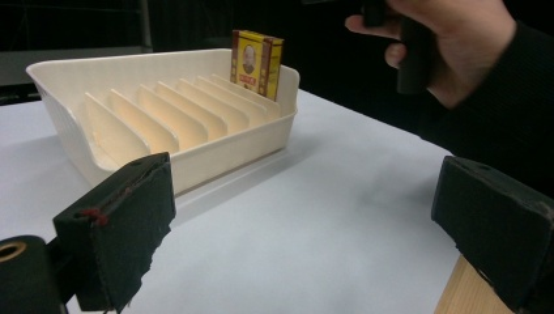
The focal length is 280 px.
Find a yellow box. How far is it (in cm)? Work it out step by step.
Pixel: (256, 47)
Edge pixels: (251, 89), (258, 33)
Span in the image = sqrt((258 - 251)^2 + (89 - 33)^2) = 56 px
Real span: about 6.3 cm
Distance = focal length * real span / span in the image = 280 * 6.3 / 56 = 31.5 cm
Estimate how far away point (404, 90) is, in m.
0.24
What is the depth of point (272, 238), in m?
0.23
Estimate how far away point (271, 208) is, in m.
0.26
